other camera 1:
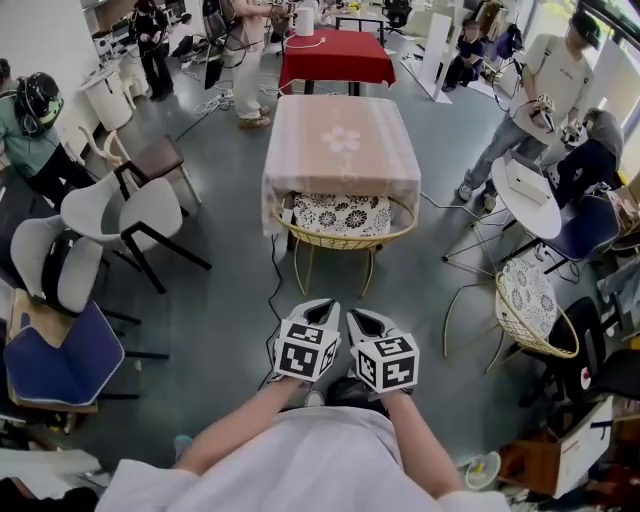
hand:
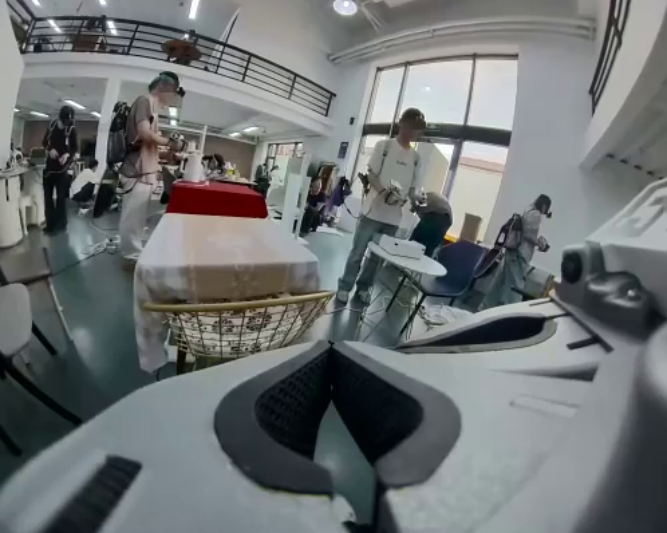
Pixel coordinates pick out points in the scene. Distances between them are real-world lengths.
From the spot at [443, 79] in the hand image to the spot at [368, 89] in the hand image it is 1.84m.
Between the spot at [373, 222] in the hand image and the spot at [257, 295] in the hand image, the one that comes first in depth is the spot at [257, 295] in the hand image.
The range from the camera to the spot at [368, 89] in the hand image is 3.85m.
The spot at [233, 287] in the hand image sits 0.63m from the camera.
